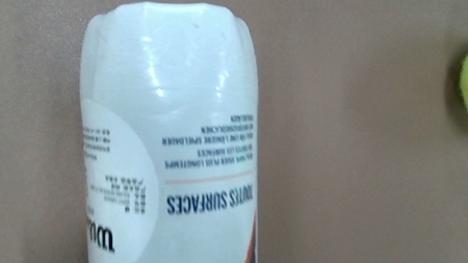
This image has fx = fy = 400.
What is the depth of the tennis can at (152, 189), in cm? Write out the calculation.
Actual size ≈ 6.6 cm
Opposite edges: (86, 189), (256, 189)
Size in the image = 256 - 86 = 170 px
Distance from the camera = focal length · actual size / size in the image = 400 · 6.6 / 170 = 15.5 cm
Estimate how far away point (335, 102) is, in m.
0.226
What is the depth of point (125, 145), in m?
0.143
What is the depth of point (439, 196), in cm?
24.0
